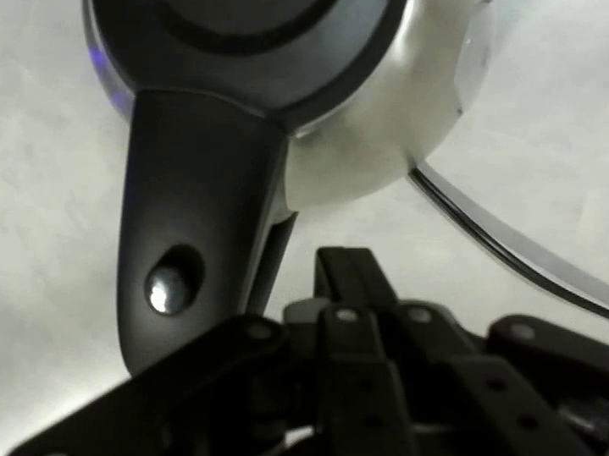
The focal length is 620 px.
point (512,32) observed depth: 35.8 cm.
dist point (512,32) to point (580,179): 9.2 cm.
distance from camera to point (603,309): 38.3 cm.
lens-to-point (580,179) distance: 37.2 cm.
